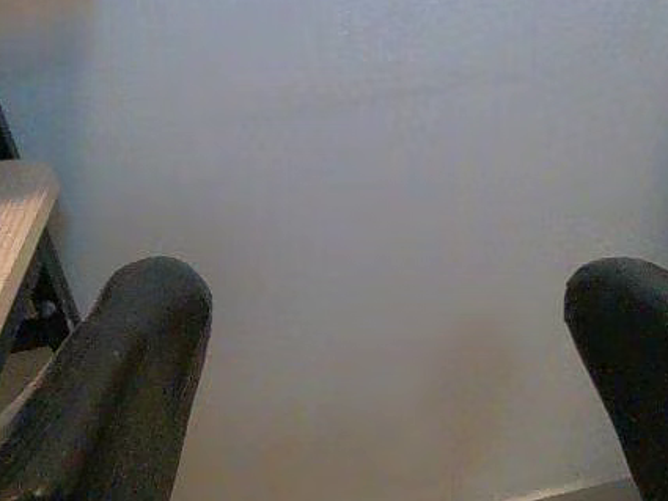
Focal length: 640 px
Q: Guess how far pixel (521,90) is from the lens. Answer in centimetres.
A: Roughly 53.6 cm
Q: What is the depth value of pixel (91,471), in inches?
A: Roughly 2.4 in
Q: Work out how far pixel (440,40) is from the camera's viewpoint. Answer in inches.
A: Roughly 19.8 in
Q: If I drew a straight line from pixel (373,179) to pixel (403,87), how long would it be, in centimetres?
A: Roughly 8.2 cm
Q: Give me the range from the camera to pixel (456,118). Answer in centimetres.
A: Roughly 53.6 cm
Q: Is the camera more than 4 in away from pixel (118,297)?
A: No
